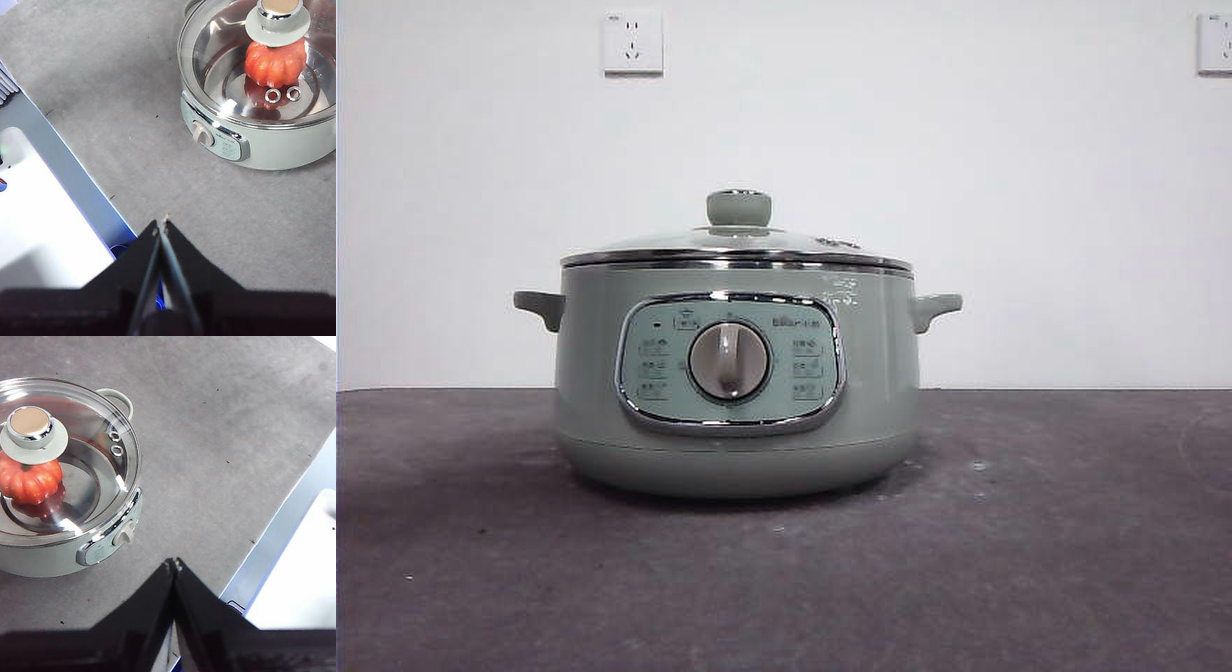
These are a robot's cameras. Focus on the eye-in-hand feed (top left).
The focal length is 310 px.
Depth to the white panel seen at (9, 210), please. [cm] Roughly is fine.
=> 53 cm.
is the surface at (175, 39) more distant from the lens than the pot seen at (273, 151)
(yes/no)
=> Yes.
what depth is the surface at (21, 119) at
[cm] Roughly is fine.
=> 156 cm.
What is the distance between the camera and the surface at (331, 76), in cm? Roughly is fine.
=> 46 cm.
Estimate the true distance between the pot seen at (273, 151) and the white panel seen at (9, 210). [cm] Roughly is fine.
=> 43 cm.
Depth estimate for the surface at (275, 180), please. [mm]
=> 462 mm.
